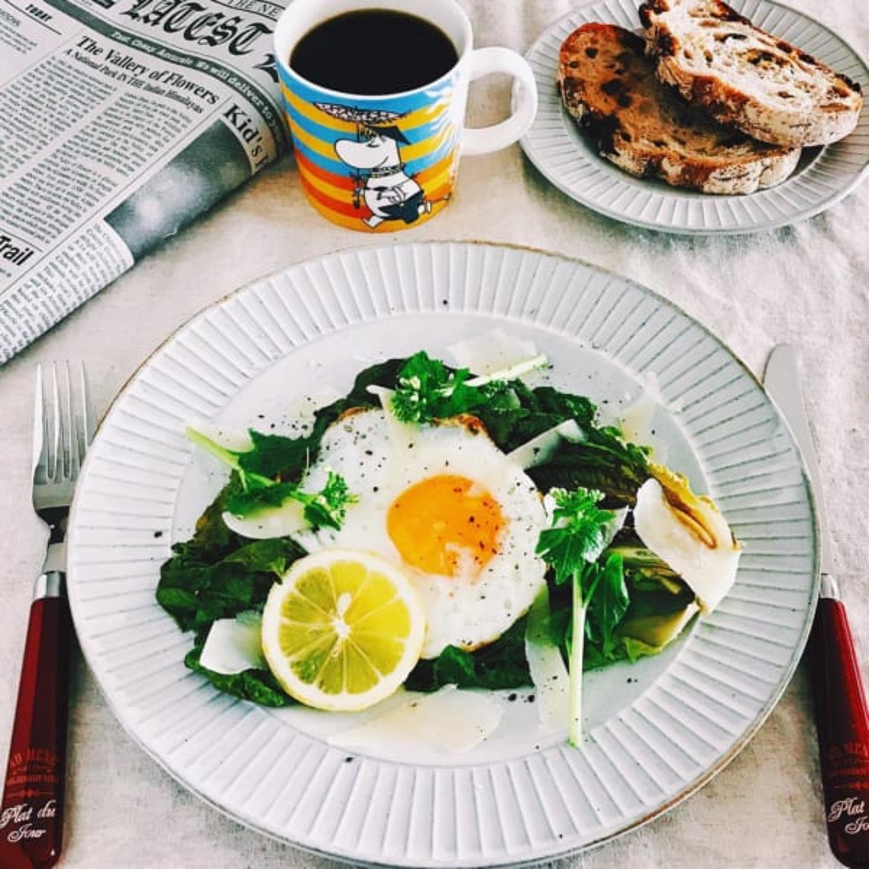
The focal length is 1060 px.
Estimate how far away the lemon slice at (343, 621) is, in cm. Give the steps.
Edges: (260, 631), (425, 631)
Real size ~ 5.2 cm
Size in the image = 425 - 260 = 165 px
Depth = focal length * real size / size in the image = 1060 * 5.2 / 165 = 33.4 cm
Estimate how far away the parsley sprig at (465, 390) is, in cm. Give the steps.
Edges: (405, 361), (545, 365)
Real size ~ 5.1 cm
Size in the image = sqrt((545 - 405)**2 + (365 - 361)**2) = 140 px
Depth = focal length * real size / size in the image = 1060 * 5.1 / 140 = 38.6 cm
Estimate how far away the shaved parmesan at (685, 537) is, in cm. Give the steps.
Edges: (643, 483), (733, 586)
Real size ~ 4.4 cm
Size in the image = sqrt((733 - 643)**2 + (586 - 483)**2) = 137 px
Depth = focal length * real size / size in the image = 1060 * 4.4 / 137 = 34.0 cm
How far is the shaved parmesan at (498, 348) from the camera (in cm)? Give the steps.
Edges: (454, 364), (531, 340)
Real size ~ 3.2 cm
Size in the image = sqrt((531 - 454)**2 + (364 - 340)**2) = 81 px
Depth = focal length * real size / size in the image = 1060 * 3.2 / 81 = 41.9 cm
